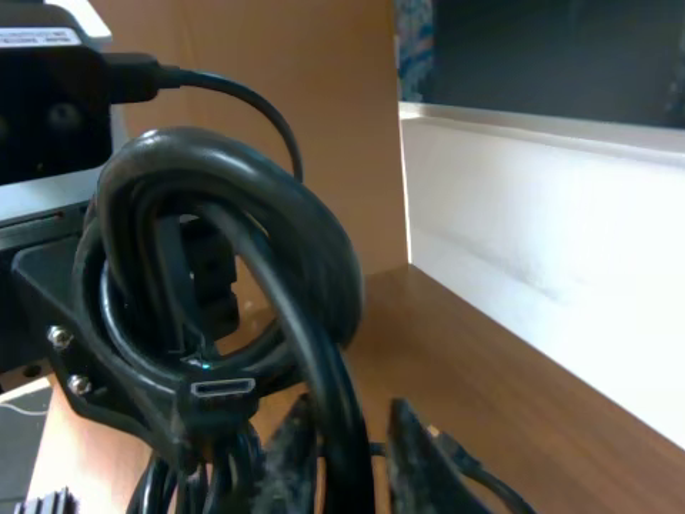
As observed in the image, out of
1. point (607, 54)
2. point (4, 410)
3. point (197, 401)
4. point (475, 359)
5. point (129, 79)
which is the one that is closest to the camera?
point (197, 401)

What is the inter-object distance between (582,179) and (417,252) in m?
0.531

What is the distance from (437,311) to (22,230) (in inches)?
34.44

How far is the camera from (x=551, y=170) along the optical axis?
67.6 centimetres

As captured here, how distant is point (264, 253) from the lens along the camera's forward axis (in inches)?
3.48

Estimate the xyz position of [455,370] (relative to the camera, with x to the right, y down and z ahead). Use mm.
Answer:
(195, 194, 789)

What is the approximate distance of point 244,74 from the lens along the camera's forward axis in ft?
2.819

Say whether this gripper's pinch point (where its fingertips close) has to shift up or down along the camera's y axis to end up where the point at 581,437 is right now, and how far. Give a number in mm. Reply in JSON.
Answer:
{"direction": "down", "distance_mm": 215}

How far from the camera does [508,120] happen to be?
76.9 cm

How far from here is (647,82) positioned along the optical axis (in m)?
0.966

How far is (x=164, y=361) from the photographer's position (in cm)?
12.0

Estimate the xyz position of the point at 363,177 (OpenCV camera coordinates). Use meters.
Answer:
(0.048, -0.179, 1.046)

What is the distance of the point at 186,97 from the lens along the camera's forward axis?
833 mm

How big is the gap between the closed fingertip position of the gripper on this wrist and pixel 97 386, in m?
0.105

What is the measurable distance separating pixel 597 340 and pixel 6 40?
74.6cm

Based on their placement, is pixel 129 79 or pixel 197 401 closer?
pixel 197 401

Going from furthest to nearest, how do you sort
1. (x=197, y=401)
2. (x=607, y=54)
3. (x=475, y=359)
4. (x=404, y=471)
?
(x=607, y=54), (x=475, y=359), (x=197, y=401), (x=404, y=471)

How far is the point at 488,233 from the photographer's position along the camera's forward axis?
852mm

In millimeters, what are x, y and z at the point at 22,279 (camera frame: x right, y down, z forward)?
(-94, 6, 139)

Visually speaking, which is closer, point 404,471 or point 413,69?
point 404,471

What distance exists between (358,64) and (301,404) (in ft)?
3.112

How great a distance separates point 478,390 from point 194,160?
736mm

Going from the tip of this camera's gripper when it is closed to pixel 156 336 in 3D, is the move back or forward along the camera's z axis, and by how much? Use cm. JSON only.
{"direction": "forward", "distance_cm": 2.7}

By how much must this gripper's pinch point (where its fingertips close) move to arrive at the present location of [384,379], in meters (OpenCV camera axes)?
(0.070, 0.174, 0.697)

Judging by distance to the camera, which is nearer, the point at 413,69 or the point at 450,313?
the point at 450,313

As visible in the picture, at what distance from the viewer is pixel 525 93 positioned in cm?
108.5

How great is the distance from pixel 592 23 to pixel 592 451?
930 millimetres
